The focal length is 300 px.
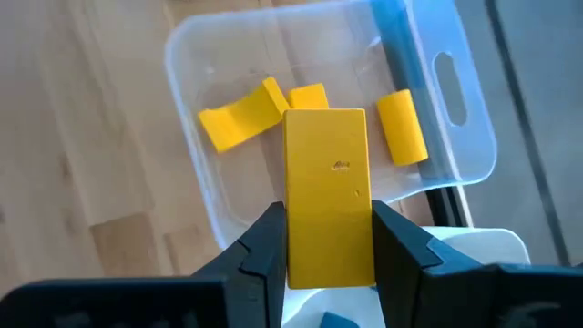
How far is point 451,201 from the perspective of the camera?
271mm

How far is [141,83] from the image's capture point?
221 mm

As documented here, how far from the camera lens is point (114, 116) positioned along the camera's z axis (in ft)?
0.70

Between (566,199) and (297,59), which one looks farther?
(566,199)

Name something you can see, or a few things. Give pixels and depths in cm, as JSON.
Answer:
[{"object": "yellow bar", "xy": [329, 197], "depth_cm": 9.5}]

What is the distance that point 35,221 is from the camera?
0.20 metres

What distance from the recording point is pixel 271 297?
2.91 inches

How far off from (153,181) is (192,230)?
0.05 meters

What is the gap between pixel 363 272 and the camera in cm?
9.2

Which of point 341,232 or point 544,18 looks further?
point 544,18

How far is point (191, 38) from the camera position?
0.23 m

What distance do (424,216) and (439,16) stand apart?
0.565ft

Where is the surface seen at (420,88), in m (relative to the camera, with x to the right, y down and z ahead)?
(0.107, -0.066, 0.255)

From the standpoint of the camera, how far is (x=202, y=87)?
0.765 feet

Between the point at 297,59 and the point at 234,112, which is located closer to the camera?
the point at 234,112

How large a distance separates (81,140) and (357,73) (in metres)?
0.23

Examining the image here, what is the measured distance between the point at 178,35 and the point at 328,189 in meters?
0.20

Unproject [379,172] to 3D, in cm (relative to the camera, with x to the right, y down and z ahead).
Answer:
(7.5, 0.7, 26.9)
